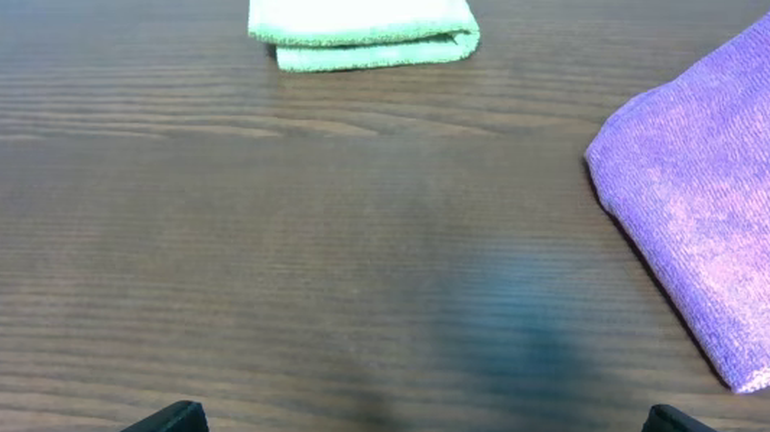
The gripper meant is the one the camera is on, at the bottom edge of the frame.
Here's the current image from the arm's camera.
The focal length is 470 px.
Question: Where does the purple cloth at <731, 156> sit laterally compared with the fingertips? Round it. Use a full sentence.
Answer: The left/right displacement of the purple cloth at <731, 156> relative to the tool tip is 16 cm right.

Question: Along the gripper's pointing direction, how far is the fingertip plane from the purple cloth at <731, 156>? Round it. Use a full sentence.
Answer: The approach-axis offset between the TCP and the purple cloth at <731, 156> is 16 cm.

